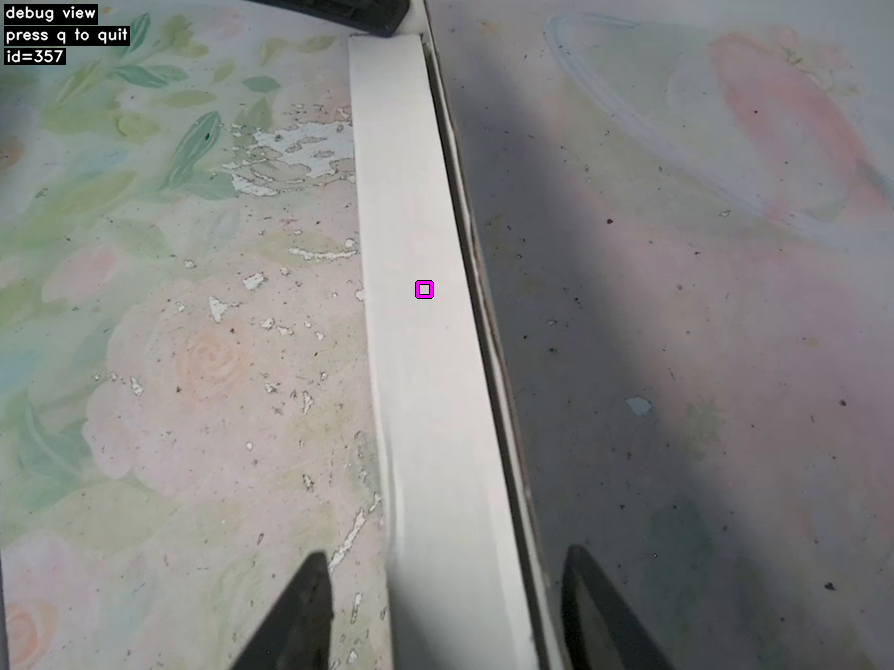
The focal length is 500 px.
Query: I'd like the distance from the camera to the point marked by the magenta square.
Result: 136 millimetres
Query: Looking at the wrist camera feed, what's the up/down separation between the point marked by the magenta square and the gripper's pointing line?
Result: Up by 27 millimetres
